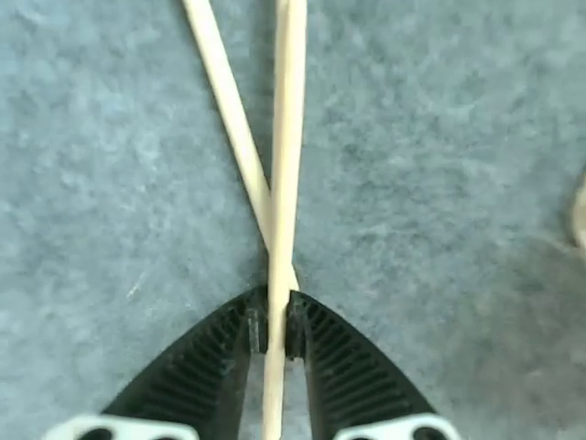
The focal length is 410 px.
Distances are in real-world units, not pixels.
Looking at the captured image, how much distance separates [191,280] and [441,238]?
74 mm

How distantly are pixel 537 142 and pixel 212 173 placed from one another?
89 millimetres

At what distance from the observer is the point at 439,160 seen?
0.113 meters

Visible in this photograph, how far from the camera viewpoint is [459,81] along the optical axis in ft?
0.351

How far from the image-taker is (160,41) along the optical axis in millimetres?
102

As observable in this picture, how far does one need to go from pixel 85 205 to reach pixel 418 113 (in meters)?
0.094

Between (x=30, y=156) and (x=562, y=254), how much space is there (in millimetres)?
152

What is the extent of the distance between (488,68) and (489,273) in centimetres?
5.8

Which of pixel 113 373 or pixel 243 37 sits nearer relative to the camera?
pixel 243 37

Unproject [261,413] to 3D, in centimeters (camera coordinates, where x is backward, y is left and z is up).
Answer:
(-13.6, 1.4, -6.3)

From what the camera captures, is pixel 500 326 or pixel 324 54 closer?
pixel 324 54

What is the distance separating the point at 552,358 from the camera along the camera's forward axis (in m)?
0.134

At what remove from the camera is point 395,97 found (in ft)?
0.353

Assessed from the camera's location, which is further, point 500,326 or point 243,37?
point 500,326

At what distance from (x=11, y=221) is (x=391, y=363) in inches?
4.25

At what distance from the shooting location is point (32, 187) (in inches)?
4.42

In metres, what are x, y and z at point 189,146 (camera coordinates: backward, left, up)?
(-0.110, 0.030, 0.020)

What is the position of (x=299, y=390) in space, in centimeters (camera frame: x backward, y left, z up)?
(-13.2, 0.1, -5.4)

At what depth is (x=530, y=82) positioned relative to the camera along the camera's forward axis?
108 mm

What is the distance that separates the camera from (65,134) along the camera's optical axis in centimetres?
10.8

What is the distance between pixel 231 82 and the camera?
10.3cm
